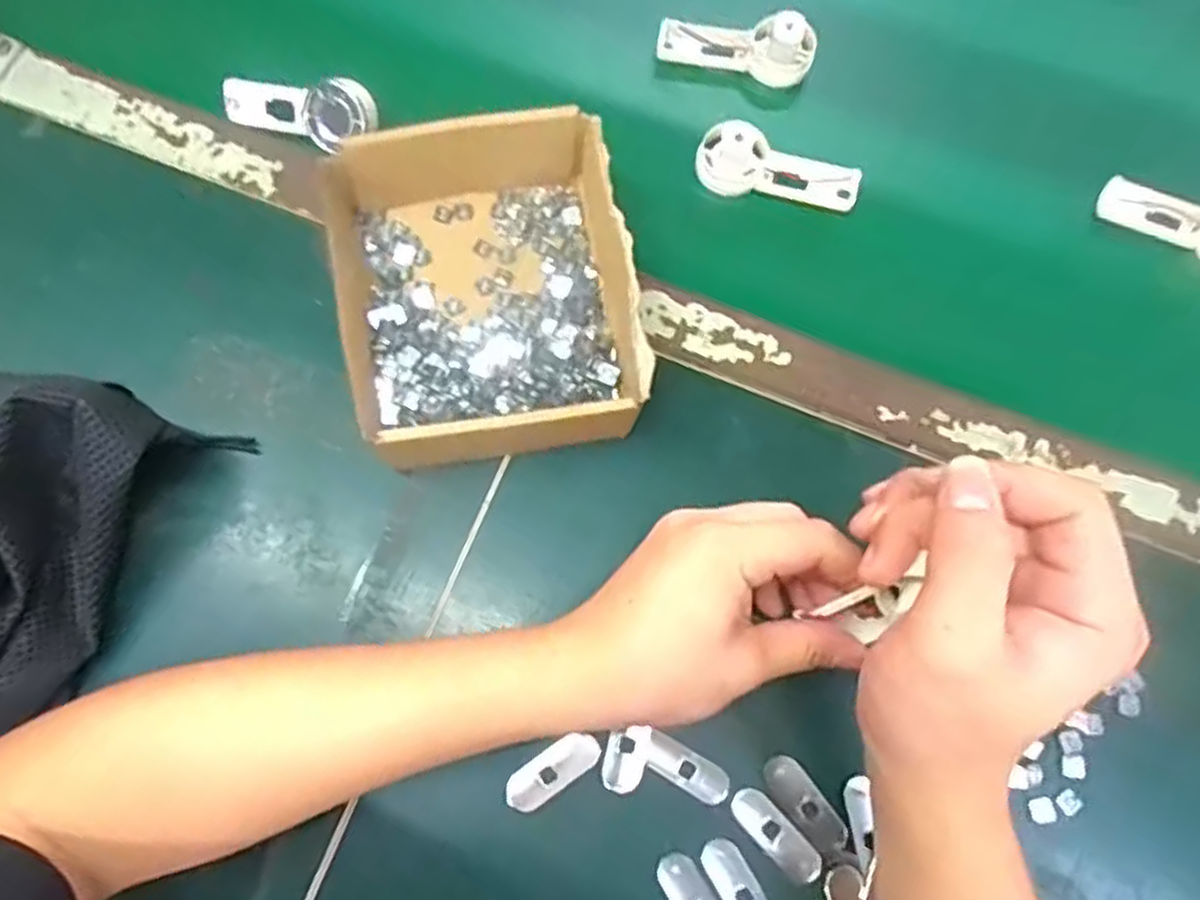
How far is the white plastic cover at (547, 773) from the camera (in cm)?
37.3
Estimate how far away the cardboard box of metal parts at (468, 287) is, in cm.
40.6
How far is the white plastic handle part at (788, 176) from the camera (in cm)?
44.9
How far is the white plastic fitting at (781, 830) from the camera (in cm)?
36.6
